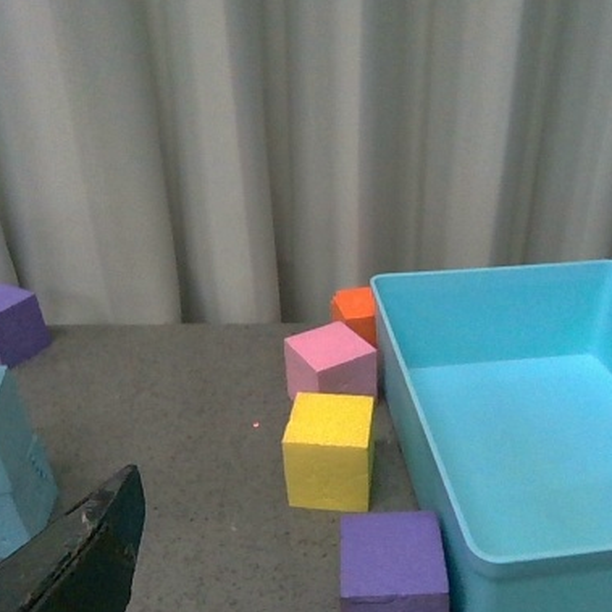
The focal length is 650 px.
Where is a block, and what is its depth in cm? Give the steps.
Location: (393, 556)
Opposite edges: (342, 590), (448, 584)
Apparent size = √((448 - 342)² + (590 - 584)²) = 106 px
Real size ≈ 5.7 cm
Depth = focal length · real size / apparent size = 650 · 5.7 / 106 = 35.0 cm
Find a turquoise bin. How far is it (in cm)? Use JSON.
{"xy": [554, 391], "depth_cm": 58.9}
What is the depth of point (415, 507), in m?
0.471
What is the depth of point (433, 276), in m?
0.586
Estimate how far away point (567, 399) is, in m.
0.578
